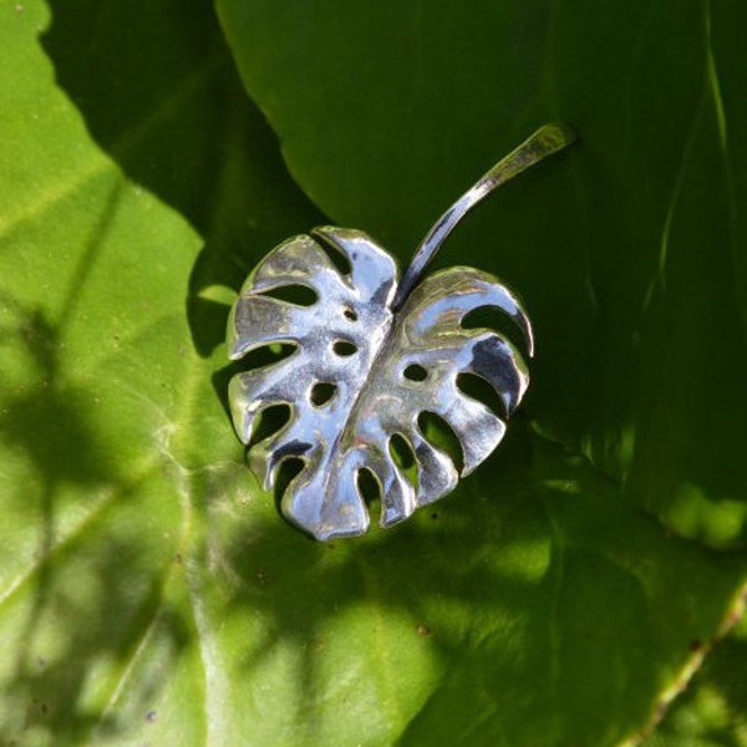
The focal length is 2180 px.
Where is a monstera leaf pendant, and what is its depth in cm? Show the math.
Position in the image: (377, 364)
Opposite edges: (284, 513), (549, 125)
Apparent span = √((549 − 284)² + (513 − 125)²) = 470 px
Actual span ≈ 5.0 cm
Depth = focal length × actual span ÷ apparent span = 2180 × 5.0 ÷ 470 = 23.2 cm
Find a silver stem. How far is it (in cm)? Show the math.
Position in the image: (477, 193)
Opposite edges: (392, 305), (562, 123)
Apparent span = √((562 − 392)² + (305 − 123)²) = 249 px
Actual span ≈ 2.6 cm
Depth = focal length × actual span ÷ apparent span = 2180 × 2.6 ÷ 249 = 22.8 cm
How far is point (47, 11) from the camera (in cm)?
24.4
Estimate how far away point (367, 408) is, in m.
0.233
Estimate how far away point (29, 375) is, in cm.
23.8
